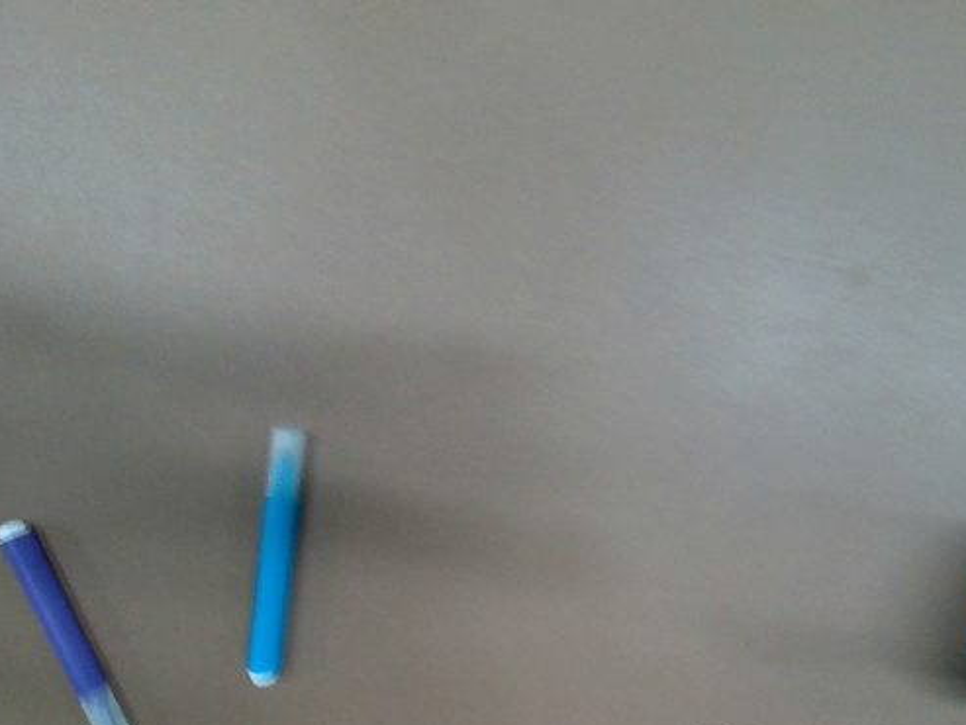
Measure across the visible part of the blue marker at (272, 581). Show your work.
Real size ~ 13.6 cm
Opposite edges: (262, 687), (289, 427)
Size in the image = sqrt((289 - 262)**2 + (687 - 427)**2) = 261 px
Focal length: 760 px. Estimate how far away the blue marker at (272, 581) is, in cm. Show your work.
Depth = focal length * real size / size in the image = 760 * 13.6 / 261 = 39.6 cm
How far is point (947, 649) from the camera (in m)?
0.374
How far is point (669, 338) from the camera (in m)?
0.355
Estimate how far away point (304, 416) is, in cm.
37.1
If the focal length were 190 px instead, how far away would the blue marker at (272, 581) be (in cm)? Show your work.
Depth = focal length * real size / size in the image = 190 * 13.6 / 261 = 9.9 cm
